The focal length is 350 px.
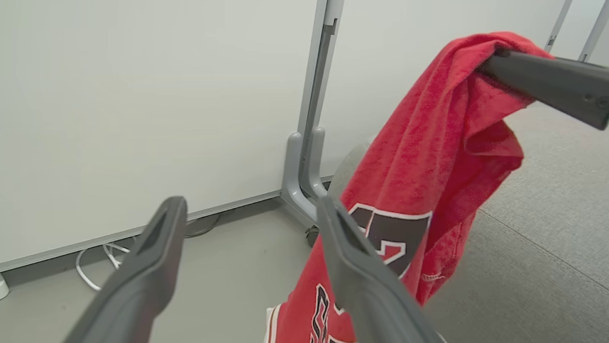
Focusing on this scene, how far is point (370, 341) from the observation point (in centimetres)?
6.5

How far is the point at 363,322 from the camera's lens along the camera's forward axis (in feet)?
0.224

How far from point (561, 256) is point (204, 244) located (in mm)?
669

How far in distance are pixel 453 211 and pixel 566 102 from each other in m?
0.078

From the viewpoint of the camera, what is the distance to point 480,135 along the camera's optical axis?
19.2 cm

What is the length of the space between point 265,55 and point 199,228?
452 mm

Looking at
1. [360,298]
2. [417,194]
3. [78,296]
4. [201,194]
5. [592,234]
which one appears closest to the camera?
[360,298]

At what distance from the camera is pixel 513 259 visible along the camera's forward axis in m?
0.431

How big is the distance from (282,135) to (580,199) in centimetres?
56.4

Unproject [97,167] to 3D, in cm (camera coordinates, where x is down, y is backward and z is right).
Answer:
(-0.9, -60.0, -38.1)

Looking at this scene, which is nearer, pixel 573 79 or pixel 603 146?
pixel 573 79

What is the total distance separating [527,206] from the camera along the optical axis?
0.464 meters

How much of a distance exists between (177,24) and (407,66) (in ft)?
2.180

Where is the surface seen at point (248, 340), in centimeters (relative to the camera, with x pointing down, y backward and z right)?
(30.9, -61.5, -10.2)

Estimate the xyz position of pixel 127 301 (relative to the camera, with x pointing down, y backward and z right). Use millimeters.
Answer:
(27, -68, -37)

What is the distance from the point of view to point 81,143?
564mm

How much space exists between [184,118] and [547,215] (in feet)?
1.948

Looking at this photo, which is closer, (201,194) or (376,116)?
(201,194)

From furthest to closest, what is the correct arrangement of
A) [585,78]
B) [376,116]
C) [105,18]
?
[376,116]
[105,18]
[585,78]

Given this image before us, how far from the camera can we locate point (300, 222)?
95.5cm

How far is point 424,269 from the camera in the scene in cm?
23.4

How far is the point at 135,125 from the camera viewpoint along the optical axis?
2.003 ft

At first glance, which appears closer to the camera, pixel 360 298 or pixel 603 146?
pixel 360 298
